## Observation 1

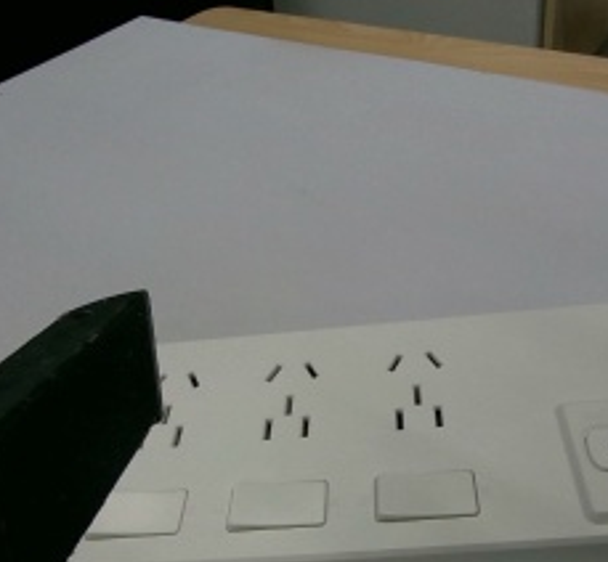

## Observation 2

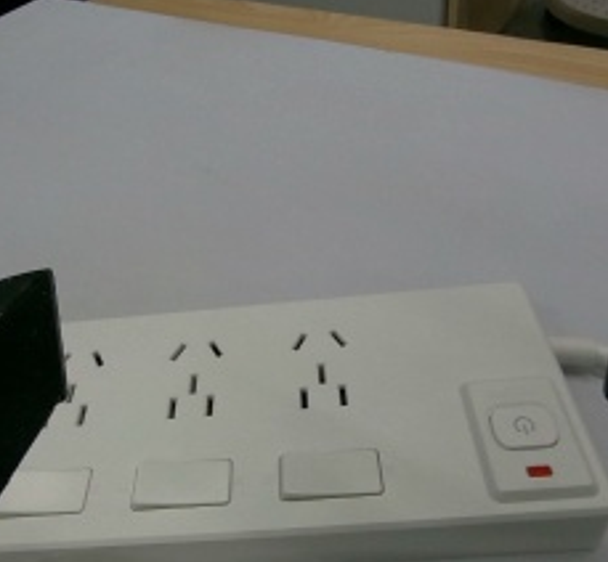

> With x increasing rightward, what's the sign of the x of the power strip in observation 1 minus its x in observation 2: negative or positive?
positive
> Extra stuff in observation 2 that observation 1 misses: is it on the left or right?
right
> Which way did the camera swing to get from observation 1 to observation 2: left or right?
right
